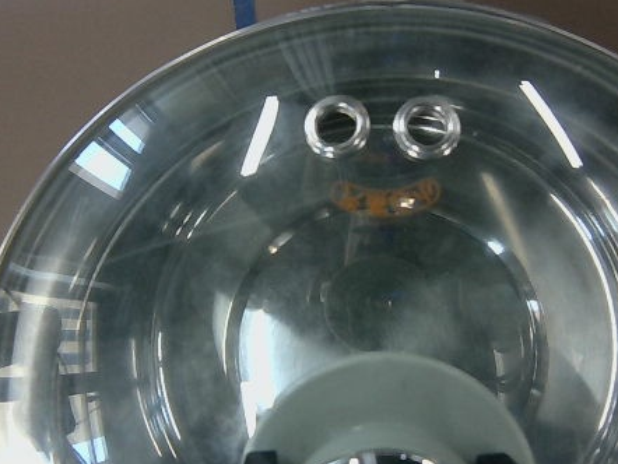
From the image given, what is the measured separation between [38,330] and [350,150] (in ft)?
0.37

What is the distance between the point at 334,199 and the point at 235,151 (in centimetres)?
4.7

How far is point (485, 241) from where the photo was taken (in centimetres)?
23.9

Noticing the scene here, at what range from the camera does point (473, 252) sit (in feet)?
0.80

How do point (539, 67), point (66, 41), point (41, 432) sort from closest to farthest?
point (539, 67), point (41, 432), point (66, 41)

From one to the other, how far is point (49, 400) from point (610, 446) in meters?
0.19

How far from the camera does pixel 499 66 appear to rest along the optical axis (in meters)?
0.18

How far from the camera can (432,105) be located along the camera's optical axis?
19.2cm

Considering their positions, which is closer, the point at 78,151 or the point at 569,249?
the point at 78,151

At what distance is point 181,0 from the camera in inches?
12.08

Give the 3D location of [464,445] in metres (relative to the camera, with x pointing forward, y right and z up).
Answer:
(0.140, 0.034, -0.047)

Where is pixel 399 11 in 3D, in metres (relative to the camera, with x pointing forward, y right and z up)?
(0.170, 0.024, 0.058)

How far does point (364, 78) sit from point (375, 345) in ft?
0.35

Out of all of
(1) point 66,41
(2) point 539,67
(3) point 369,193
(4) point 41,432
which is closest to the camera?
(2) point 539,67

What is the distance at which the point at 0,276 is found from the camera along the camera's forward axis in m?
0.19

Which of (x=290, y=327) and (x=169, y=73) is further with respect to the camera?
(x=290, y=327)

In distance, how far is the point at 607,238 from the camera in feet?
0.68

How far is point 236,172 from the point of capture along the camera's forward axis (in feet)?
0.71

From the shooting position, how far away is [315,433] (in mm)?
141

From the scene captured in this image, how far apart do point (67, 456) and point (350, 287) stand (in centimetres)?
11.2

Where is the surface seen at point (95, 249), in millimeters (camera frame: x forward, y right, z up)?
(204, -66, -5)

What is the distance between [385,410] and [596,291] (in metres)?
0.12

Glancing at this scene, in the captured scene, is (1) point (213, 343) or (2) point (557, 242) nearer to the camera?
(2) point (557, 242)
